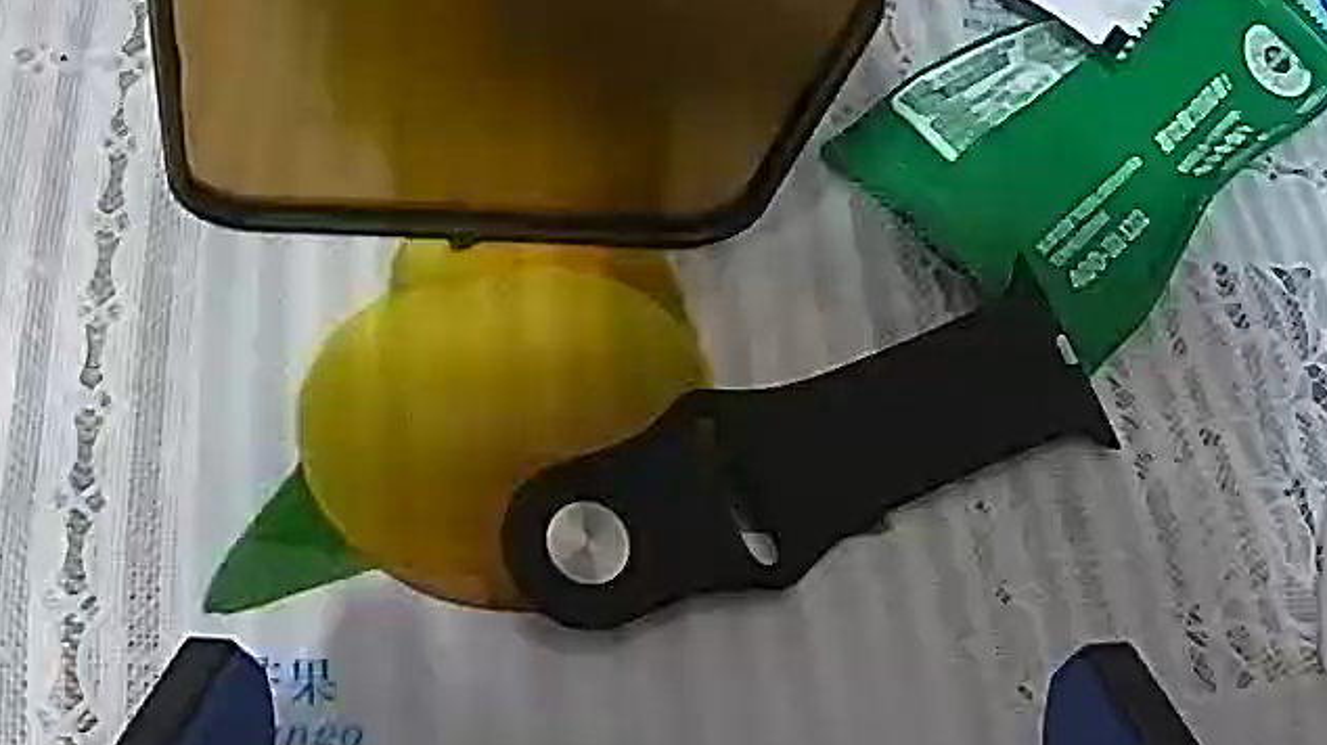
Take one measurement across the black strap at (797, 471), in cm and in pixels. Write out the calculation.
Real size ≈ 2.4 cm
Opposite edges: (760, 385), (832, 552)
Size in the image = √((832 - 760)² + (552 - 385)²) = 182 px
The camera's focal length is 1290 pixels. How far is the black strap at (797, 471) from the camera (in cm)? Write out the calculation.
Depth = focal length · real size / size in the image = 1290 · 2.4 / 182 = 17.0 cm
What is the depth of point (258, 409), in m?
0.156
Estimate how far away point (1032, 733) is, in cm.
16.2
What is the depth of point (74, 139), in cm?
16.6
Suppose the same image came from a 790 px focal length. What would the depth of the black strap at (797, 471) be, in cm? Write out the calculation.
Depth = focal length · real size / size in the image = 790 · 2.4 / 182 = 10.4 cm
